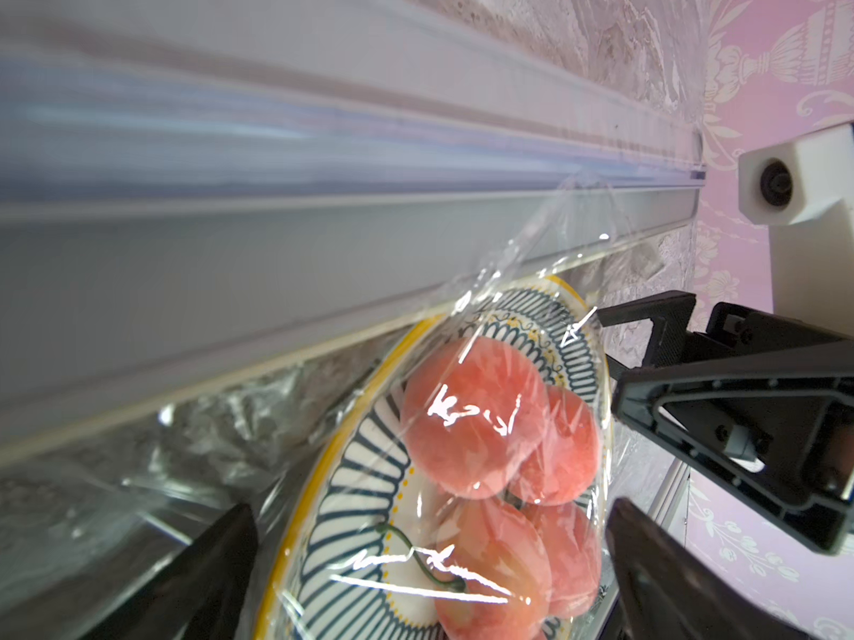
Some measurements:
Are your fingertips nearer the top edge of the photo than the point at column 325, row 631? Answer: yes
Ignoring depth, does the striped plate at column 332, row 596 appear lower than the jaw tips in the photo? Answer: yes
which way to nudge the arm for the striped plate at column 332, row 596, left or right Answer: left
